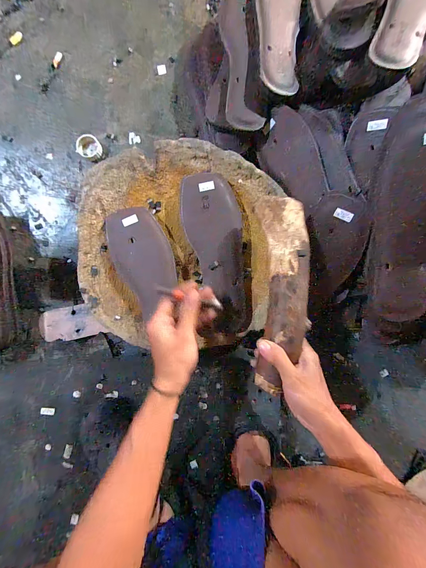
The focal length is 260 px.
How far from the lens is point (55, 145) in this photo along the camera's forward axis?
1.620 feet

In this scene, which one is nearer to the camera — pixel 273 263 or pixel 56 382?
pixel 273 263

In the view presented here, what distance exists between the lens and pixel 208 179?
0.409m

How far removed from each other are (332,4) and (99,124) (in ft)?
1.436

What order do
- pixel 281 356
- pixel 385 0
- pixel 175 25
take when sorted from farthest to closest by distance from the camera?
pixel 175 25, pixel 385 0, pixel 281 356

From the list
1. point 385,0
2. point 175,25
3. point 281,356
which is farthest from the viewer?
point 175,25

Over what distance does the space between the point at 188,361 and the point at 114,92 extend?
529 millimetres

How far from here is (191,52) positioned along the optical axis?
49.1 centimetres

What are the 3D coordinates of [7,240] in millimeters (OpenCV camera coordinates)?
(-378, -79, 471)

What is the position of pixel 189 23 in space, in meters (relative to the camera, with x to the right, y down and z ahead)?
(-0.046, -0.498, 0.490)

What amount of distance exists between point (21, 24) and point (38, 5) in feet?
0.160

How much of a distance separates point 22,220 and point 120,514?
1.647 ft

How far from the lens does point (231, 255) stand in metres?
0.426

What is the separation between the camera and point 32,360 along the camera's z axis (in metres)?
0.494

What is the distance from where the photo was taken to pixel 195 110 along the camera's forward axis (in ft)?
1.612

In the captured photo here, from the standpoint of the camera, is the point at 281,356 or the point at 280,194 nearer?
the point at 281,356

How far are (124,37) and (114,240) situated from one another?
41.9 cm

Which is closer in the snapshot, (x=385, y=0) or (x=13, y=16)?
(x=385, y=0)

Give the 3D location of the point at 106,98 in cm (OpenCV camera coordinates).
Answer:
(-20.6, -35.9, 49.8)

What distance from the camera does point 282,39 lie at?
40.9cm

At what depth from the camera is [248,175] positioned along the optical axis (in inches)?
16.74

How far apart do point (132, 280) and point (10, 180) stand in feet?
1.066

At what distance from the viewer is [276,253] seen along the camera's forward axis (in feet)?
1.145
